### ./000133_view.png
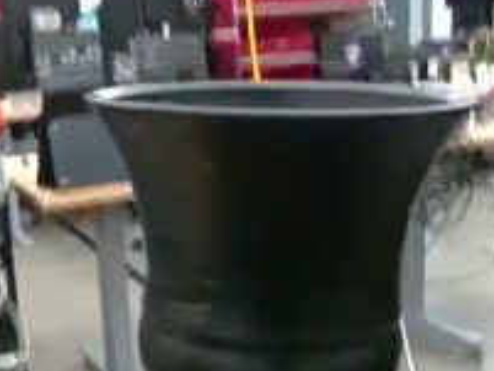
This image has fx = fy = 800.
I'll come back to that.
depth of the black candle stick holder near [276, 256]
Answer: It's about 0.07 m away.
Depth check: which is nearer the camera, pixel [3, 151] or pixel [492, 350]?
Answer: Closer: pixel [3, 151]
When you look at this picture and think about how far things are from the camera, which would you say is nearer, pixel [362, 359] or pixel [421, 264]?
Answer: The closer one is pixel [362, 359].
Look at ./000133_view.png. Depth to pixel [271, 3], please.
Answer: It's 4.68 m away.
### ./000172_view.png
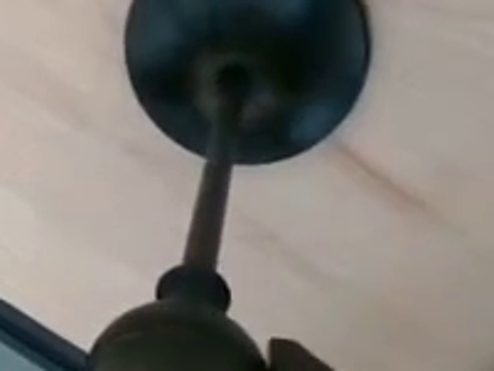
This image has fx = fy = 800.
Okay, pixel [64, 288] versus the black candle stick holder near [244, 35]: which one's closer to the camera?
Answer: The black candle stick holder near [244, 35] is closest.
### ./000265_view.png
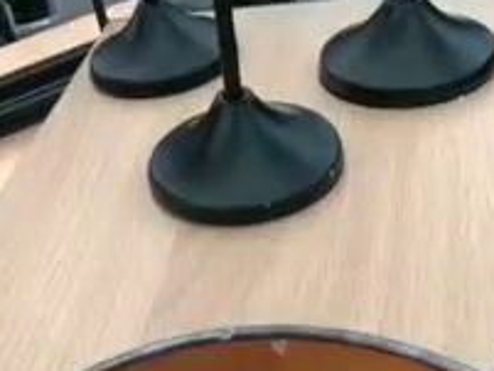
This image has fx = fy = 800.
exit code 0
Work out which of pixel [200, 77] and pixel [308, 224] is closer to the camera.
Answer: It looks like pixel [308, 224] is nearer.
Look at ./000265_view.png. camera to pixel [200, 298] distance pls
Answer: It's roughly 0.25 m from the lens.
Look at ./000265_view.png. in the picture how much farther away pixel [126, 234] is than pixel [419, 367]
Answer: Estimated 0.19 m.
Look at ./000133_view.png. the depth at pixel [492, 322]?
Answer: Around 3.16 m.
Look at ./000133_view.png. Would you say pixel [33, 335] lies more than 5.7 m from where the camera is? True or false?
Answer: false
